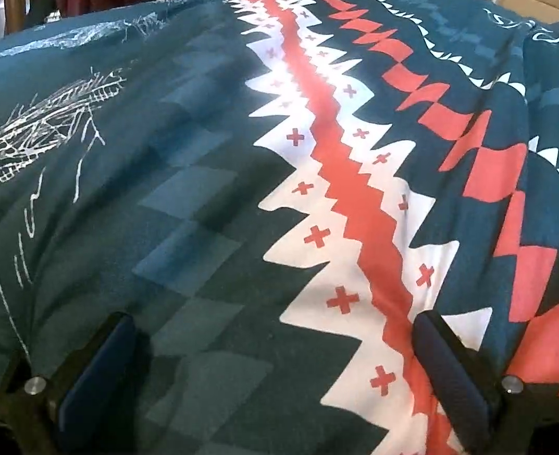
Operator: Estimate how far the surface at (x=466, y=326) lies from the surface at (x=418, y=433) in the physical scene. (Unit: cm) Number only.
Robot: 3.7
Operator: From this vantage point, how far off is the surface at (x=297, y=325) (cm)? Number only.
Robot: 8.6
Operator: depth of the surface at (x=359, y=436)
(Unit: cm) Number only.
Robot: 6.6
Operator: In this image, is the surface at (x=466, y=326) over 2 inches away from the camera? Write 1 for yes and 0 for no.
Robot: 1
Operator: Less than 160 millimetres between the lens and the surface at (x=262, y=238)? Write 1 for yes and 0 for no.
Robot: 1
